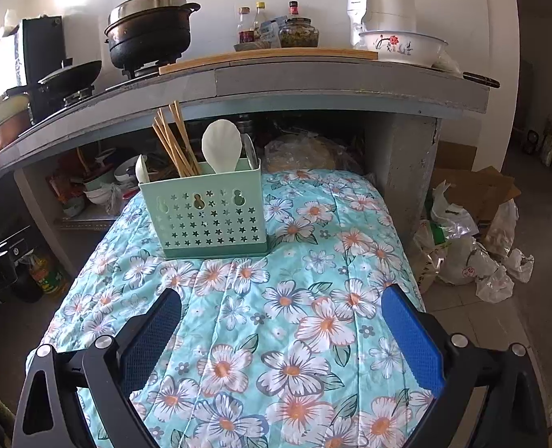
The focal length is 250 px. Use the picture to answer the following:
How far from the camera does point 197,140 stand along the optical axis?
2.960ft

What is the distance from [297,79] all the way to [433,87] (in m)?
0.285

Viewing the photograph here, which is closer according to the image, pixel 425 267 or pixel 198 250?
pixel 198 250

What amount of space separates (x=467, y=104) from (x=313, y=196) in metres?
0.425

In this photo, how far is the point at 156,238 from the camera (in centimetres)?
44.3

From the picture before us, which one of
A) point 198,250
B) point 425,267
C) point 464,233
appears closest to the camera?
point 198,250

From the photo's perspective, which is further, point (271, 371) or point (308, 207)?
point (308, 207)

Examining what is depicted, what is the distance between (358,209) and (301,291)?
211mm

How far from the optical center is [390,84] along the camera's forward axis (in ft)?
1.289

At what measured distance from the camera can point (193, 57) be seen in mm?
829

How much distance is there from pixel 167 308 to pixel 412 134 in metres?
0.598

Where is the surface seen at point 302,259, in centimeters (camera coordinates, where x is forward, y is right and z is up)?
(37.0, 4.0, -5.3)

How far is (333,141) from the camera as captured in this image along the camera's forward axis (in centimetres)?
77.3

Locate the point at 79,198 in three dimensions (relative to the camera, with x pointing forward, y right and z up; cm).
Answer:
(80.2, -82.6, 10.4)

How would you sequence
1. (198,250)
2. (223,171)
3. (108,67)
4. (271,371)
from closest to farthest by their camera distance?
1. (271,371)
2. (223,171)
3. (198,250)
4. (108,67)

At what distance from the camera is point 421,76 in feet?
1.217

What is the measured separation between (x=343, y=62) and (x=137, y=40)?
564 mm

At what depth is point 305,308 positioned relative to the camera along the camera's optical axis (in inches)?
11.92

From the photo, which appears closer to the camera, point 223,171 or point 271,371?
point 271,371

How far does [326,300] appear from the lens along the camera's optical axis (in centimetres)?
30.8

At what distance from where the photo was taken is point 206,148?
0.335m

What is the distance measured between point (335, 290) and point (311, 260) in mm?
63

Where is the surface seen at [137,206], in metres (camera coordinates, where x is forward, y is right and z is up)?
(0.538, -0.337, 0.042)
